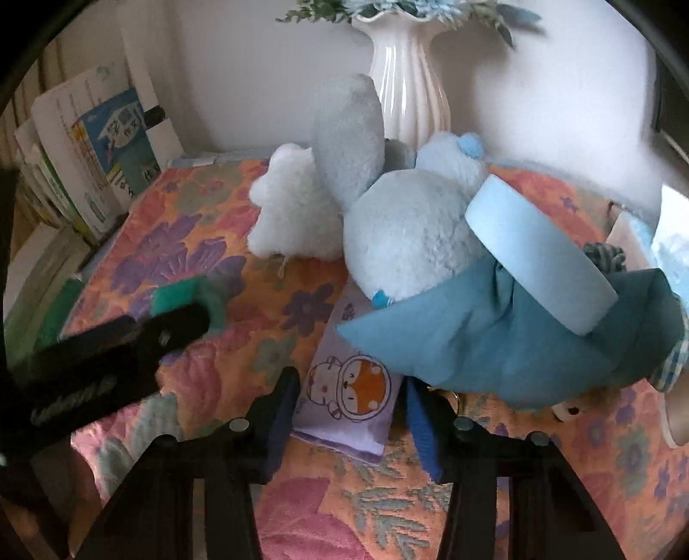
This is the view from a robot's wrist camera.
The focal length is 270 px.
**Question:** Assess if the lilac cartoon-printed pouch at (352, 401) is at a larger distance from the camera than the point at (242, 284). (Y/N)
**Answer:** N

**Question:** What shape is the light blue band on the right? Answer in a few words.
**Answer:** A wide, curved band

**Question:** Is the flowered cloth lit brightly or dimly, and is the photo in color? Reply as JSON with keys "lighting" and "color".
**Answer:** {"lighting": "dim", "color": true}

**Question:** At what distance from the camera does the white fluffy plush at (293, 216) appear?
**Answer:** 15.6 centimeters

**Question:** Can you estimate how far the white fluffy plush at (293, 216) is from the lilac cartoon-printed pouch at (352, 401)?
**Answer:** 11.4 centimeters

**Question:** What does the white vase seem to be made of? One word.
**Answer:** Ceramic

